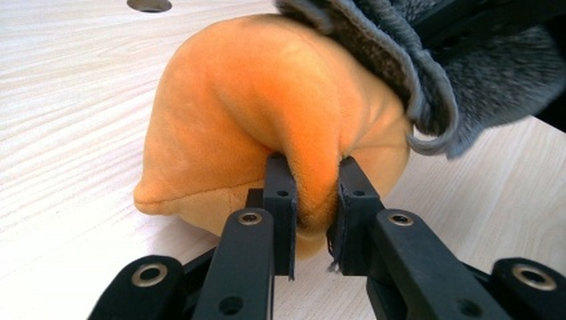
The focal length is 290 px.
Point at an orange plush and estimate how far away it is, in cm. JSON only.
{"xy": [266, 91], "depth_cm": 7.8}
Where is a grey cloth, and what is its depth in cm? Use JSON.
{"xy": [473, 95], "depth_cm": 12.7}
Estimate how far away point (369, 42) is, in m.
0.105
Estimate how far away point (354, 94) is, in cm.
8.6
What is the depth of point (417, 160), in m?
0.249
